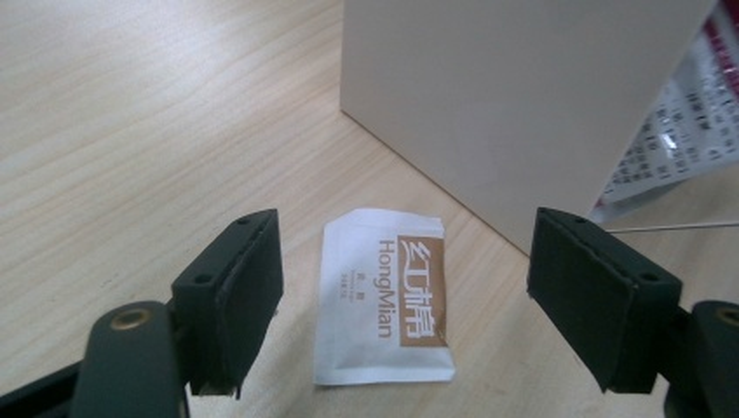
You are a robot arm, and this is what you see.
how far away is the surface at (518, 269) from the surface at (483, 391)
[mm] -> 52
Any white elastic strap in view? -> no
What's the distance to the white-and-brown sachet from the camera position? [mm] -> 143
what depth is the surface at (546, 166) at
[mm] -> 127
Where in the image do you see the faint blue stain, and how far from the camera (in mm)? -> no faint blue stain visible
